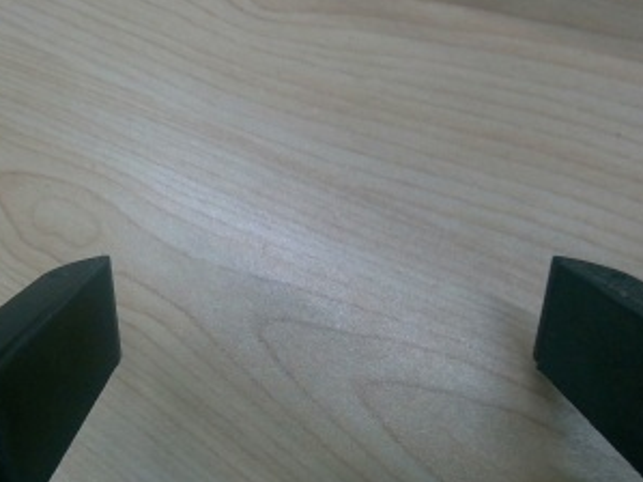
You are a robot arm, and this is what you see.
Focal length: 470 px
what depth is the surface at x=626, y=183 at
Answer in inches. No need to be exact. 5 in
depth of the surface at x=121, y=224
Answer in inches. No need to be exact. 5 in
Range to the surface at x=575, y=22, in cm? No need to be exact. 15 cm
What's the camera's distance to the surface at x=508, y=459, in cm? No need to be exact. 10 cm
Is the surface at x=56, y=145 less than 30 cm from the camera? yes
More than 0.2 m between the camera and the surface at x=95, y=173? no
